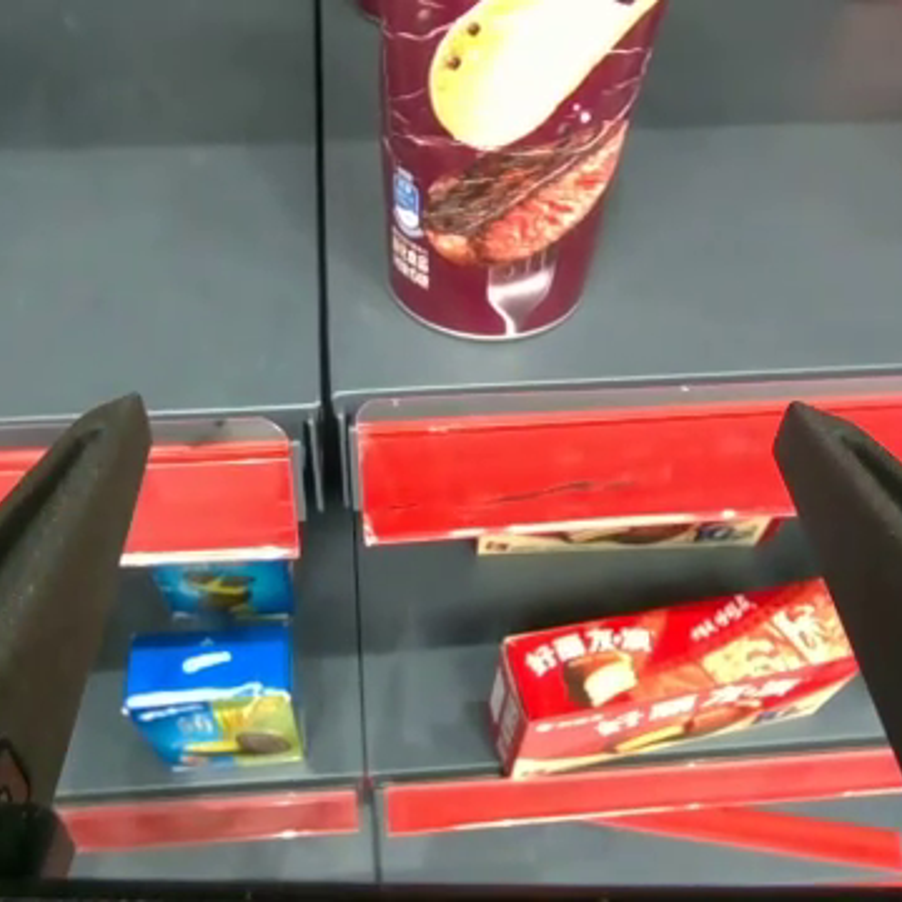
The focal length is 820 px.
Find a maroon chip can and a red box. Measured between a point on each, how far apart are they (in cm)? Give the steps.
Maroon chip can: pixel (509, 83), depth ≈ 18.4 cm
Red box: pixel (617, 687), depth ≈ 46.5 cm
Difference across the image ≈ 23.9 cm
Depth difference = 46.5 − 18.4 = 28.1 cm
Distance = √(difference across the image² + depth difference²) = √(23.9² + 28.1²) = 36.9 cm
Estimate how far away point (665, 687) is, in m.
0.466
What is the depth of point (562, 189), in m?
0.208
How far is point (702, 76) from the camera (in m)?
0.328
